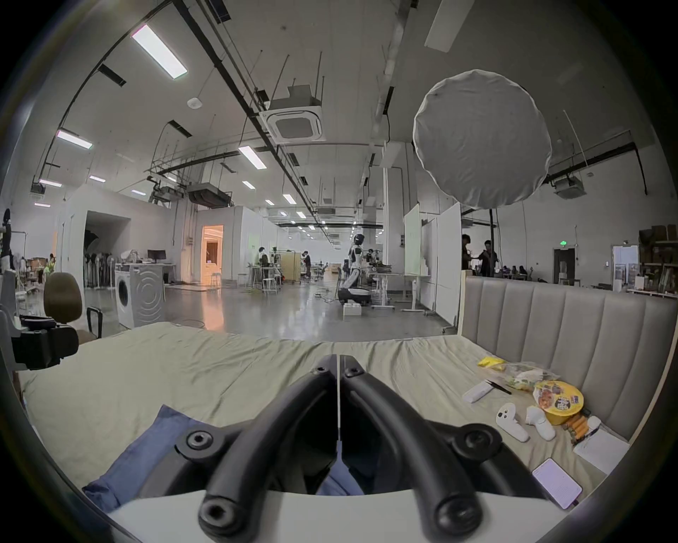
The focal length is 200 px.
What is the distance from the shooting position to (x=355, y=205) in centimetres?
788.0

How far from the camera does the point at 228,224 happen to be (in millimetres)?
6680

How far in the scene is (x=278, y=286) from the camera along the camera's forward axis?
6.440 meters

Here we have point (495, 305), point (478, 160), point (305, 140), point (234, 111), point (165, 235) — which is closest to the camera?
point (495, 305)

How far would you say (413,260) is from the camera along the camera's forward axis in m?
3.982

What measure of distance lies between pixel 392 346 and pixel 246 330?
2.354 meters

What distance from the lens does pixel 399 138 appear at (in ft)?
16.783

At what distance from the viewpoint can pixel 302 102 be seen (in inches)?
94.62

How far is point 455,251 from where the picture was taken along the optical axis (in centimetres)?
252.6

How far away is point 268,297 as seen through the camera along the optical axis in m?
5.136

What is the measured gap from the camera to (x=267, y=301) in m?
4.677

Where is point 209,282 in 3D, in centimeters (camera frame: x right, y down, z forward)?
(-479.8, 38.5, 646.3)

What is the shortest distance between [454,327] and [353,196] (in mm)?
6764

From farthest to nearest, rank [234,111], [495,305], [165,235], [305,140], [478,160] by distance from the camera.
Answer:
[165,235] > [234,111] > [305,140] > [478,160] > [495,305]

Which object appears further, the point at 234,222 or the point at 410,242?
the point at 234,222

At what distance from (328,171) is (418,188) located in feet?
11.166

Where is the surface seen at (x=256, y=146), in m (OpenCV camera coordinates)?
(-2.179, -3.312, 4.337)

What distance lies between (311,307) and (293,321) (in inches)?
40.61

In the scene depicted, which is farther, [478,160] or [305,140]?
[305,140]

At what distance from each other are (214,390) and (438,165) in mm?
1489

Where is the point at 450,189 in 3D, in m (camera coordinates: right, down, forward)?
(0.687, -0.506, 1.048)

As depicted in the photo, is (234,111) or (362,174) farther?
(362,174)

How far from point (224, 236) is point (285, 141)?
4834mm
